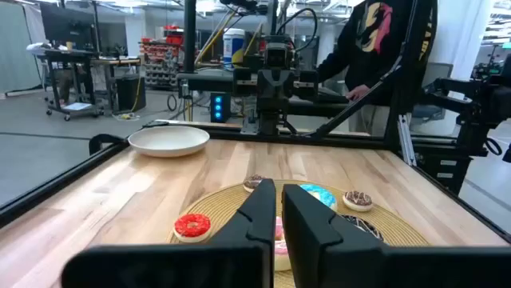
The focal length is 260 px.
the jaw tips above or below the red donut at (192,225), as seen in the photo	above
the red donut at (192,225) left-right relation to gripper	left
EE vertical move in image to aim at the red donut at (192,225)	down
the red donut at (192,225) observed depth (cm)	34.0
